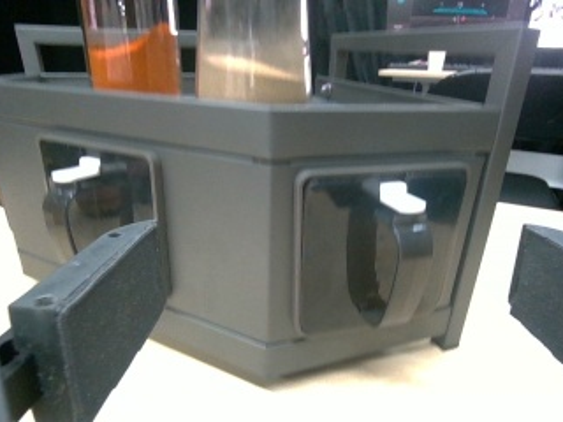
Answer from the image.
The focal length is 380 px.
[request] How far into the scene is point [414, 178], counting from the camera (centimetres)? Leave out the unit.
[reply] 16.8
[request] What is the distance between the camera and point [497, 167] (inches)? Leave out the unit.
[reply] 7.2
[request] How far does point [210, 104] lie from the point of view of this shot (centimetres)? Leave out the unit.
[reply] 15.9
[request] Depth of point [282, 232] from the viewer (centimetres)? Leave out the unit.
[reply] 16.4
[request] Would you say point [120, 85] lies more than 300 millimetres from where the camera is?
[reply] No.
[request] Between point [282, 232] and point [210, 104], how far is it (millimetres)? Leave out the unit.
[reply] 61
